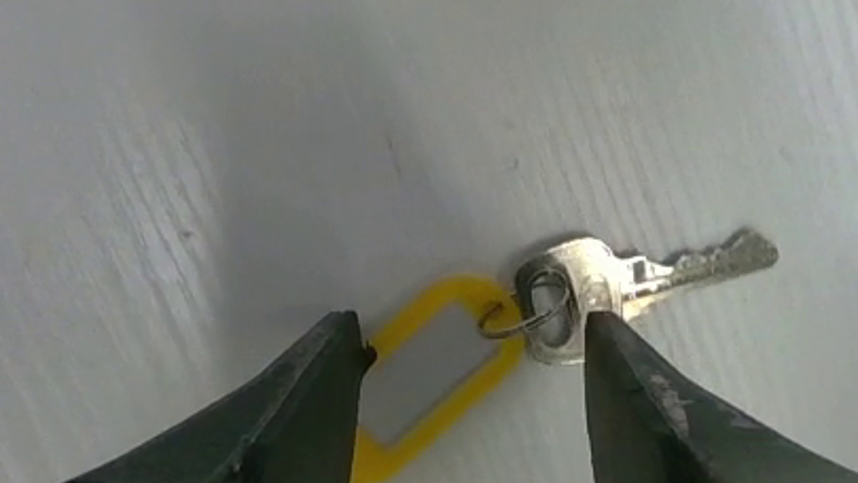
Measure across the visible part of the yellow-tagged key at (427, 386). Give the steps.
True size: about 2.3 cm
Endpoints: (379, 332), (457, 419)
Size in pixels = sqrt((457 - 379)^2 + (419 - 332)^2) = 117 px
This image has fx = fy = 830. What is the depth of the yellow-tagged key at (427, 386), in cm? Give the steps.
Distance = focal length * true size / size in pixels = 830 * 2.3 / 117 = 16.3 cm
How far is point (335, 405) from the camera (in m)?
0.121
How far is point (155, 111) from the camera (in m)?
0.139
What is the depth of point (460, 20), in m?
0.144
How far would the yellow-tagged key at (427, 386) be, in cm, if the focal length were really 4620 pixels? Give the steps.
Distance = focal length * true size / size in pixels = 4620 * 2.3 / 117 = 90.8 cm
